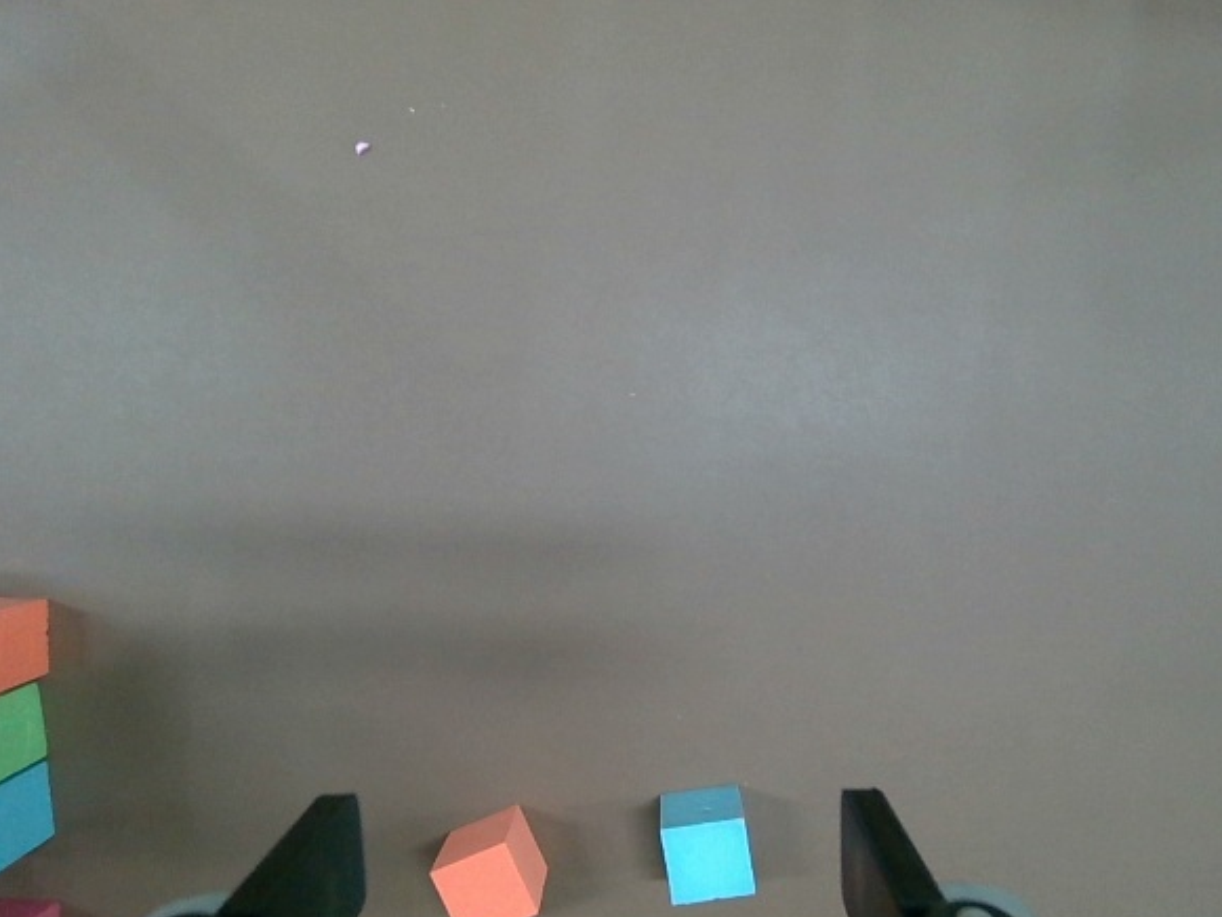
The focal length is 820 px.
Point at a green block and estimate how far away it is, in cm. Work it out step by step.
Location: (13, 743)
Edge pixels: (12, 690), (12, 775)
Size in the image = 775 − 690 = 85 px
Physical size ≈ 6.1 cm
Distance = focal length × physical size ÷ size in the image = 820 × 6.1 ÷ 85 = 58.8 cm
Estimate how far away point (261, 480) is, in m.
0.61
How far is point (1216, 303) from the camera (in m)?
0.60
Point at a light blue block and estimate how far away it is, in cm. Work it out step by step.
Location: (705, 838)
Edge pixels: (697, 789), (713, 899)
Size in the image = √((713 − 697)² + (899 − 789)²) = 111 px
Physical size ≈ 7.8 cm
Distance = focal length × physical size ÷ size in the image = 820 × 7.8 ÷ 111 = 57.6 cm
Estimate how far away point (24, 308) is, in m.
0.60
